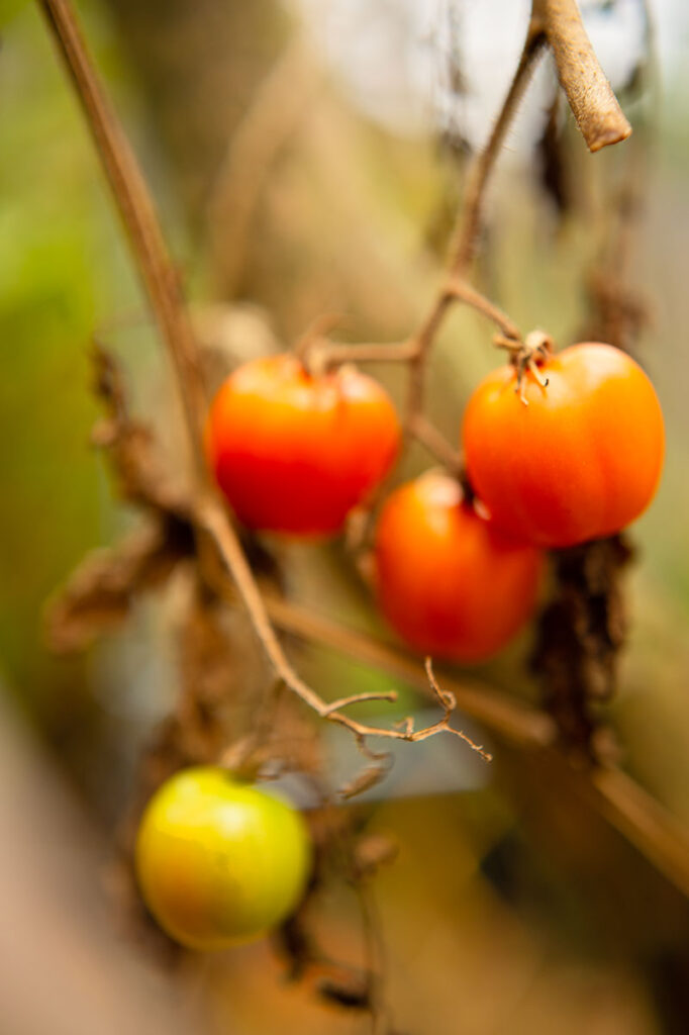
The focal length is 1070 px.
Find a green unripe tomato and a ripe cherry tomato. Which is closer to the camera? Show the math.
Green unripe tomato: at (220, 859), depth ≈ 17.6 cm
Ripe cherry tomato: at (566, 447), depth ≈ 14.8 cm
Comparison: 14.8 < 17.6
Answer: ripe cherry tomato
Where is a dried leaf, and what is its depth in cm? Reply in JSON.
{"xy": [583, 638], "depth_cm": 18.3}
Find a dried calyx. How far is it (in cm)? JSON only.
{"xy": [527, 357], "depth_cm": 14.7}
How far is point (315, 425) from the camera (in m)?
0.181
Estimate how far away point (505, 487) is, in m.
0.154
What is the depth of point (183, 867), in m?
0.177
